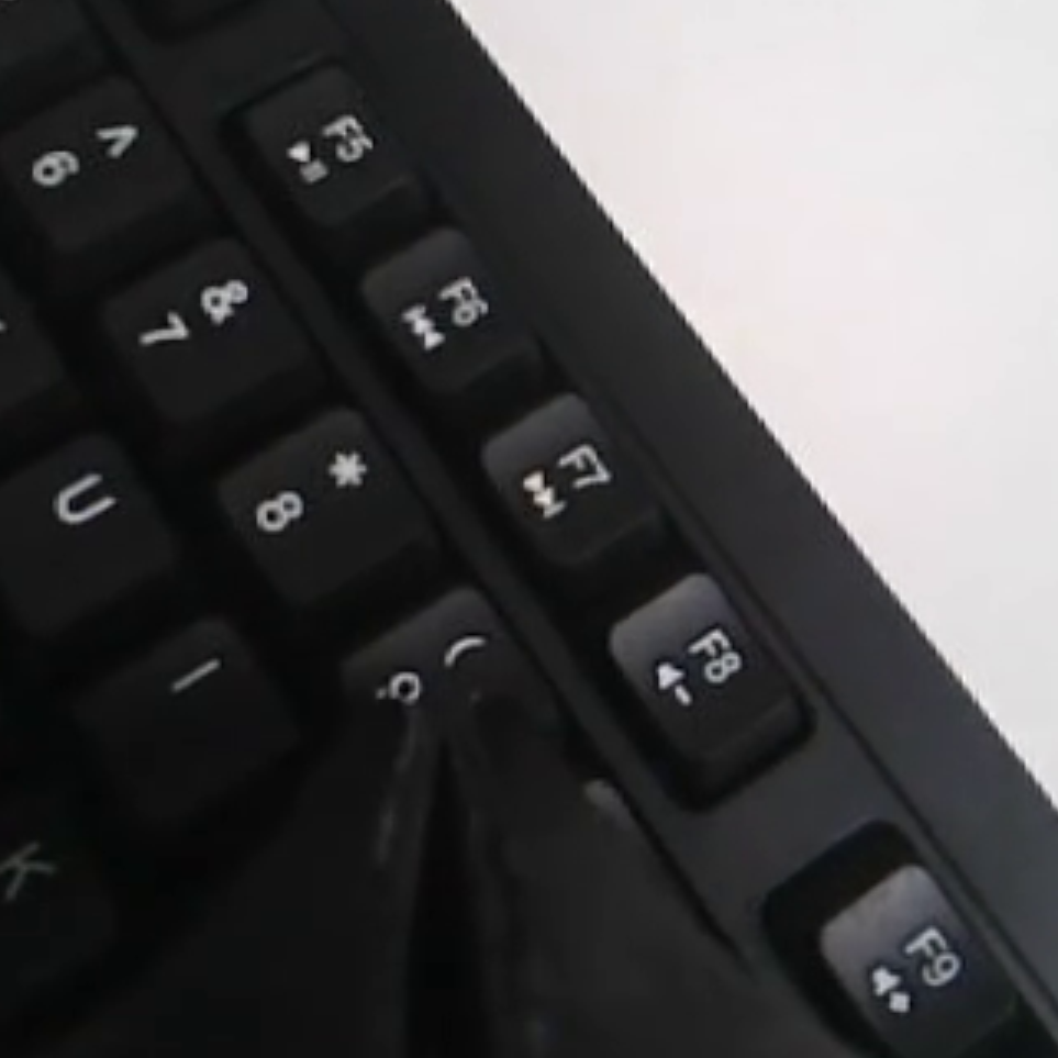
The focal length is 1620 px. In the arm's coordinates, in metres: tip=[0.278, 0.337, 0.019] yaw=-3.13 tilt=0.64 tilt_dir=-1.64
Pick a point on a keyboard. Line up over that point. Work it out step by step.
Keyboard: at (4, 341)
Spot straight below the gripper: (423, 908)
Error right in the picture ~ -0.037 m
Error up in the picture ~ 0.047 m
Picture right, in the arm's axes = (cos(yaw), sin(yaw)) = (cos(-3.13), sin(-3.13)) = (-1.000, -0.012)
Picture up, in the arm's axes = (-sin(yaw), cos(yaw)) = (0.012, -1.000)
Move = error right * picture right + error up * picture up = -0.037 * (-1.000, -0.012) + 0.047 * (0.012, -1.000) = (0.038, -0.047) m
New position = tip + move = (0.278, 0.337) + (0.038, -0.047) = (0.316, 0.290) m
Distance to move = sqrt(0.038**2 + (-0.047)**2) = 0.060 m
Lined up before the move (within 0.02 m)? 0.060 >= 0.02, so no
